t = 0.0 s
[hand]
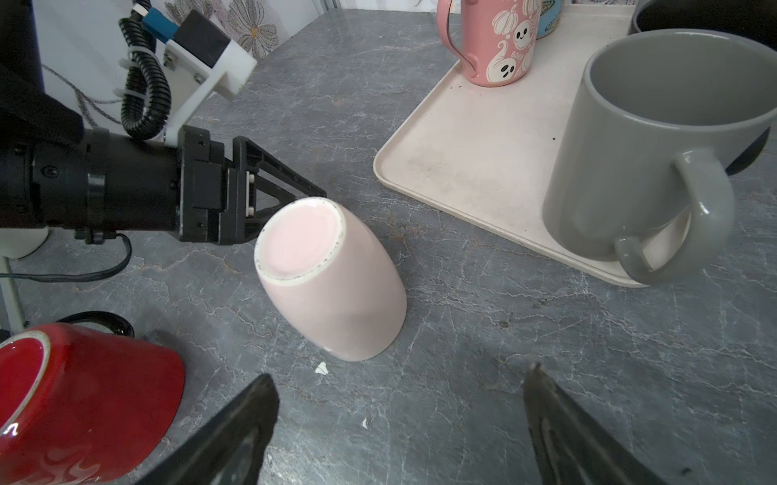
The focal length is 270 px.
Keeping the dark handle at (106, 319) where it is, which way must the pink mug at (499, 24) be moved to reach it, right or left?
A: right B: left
B
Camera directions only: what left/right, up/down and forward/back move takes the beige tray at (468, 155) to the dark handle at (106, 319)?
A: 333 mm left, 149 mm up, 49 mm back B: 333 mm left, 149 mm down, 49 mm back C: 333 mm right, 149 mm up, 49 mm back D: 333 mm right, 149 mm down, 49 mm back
B
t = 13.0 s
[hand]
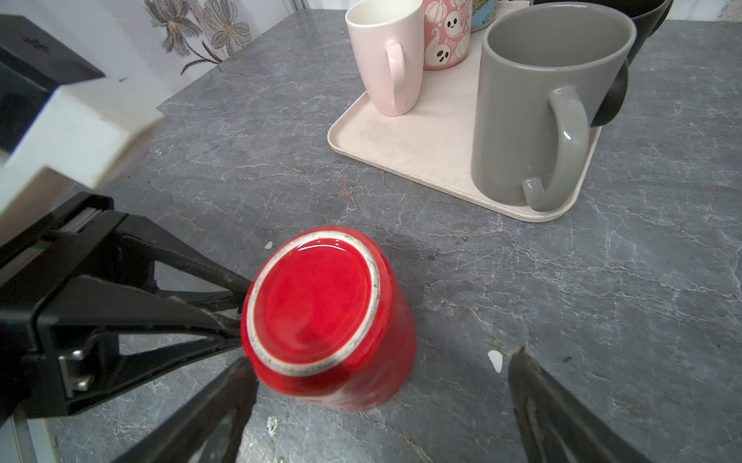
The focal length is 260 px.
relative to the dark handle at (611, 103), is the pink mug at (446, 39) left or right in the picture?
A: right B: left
B
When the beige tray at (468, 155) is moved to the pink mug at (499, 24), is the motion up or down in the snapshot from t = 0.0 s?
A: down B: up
B
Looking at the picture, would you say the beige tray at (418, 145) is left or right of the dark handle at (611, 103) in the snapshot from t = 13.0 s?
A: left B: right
A
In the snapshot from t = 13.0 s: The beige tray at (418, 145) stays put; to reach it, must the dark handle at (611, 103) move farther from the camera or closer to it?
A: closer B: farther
B
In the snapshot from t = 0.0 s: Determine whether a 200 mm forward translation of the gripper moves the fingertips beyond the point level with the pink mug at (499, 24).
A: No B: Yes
A
